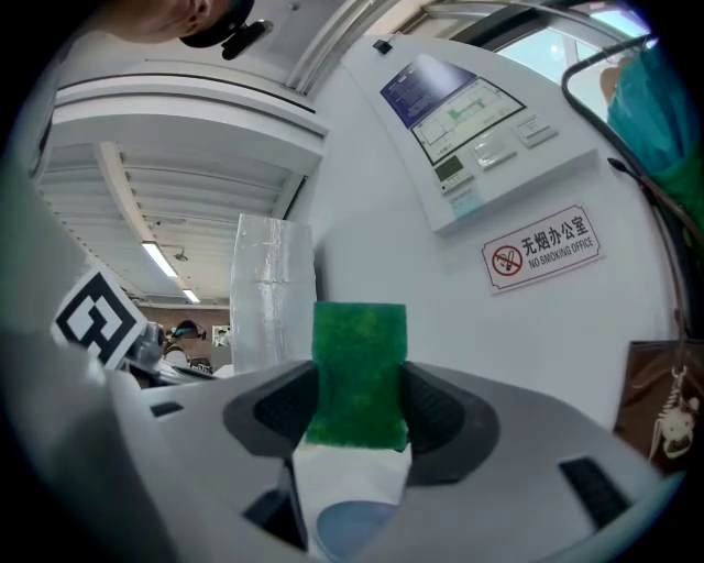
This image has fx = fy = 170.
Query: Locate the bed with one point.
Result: Not found.
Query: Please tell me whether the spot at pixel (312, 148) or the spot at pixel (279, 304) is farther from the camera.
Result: spot at pixel (312, 148)
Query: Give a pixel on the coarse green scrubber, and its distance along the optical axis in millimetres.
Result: (359, 352), 102 mm
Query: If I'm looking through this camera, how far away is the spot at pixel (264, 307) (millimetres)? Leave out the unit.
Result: 595
